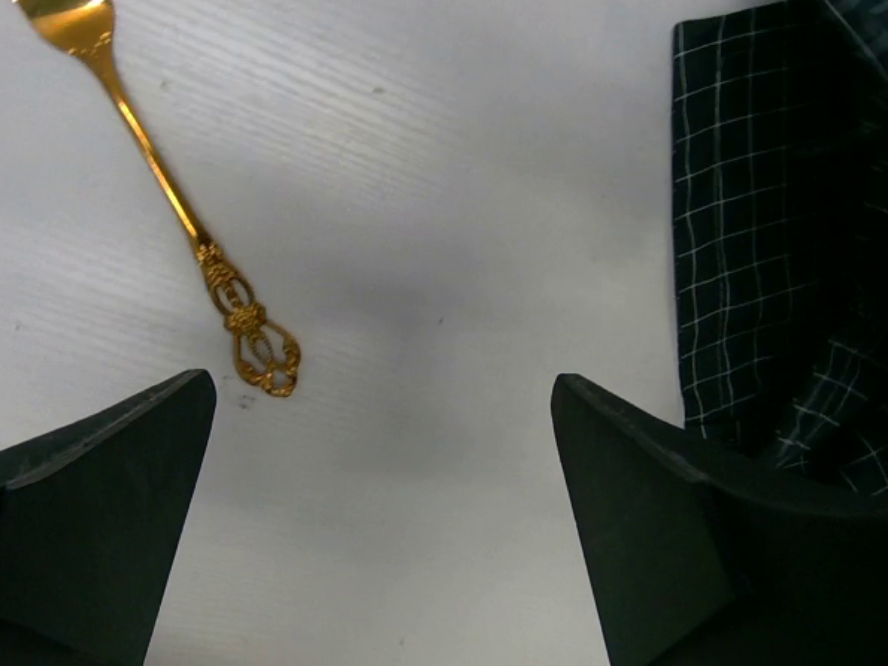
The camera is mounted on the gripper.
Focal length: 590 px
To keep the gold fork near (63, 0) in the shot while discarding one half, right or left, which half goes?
right

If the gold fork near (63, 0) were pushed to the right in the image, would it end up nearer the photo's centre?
yes

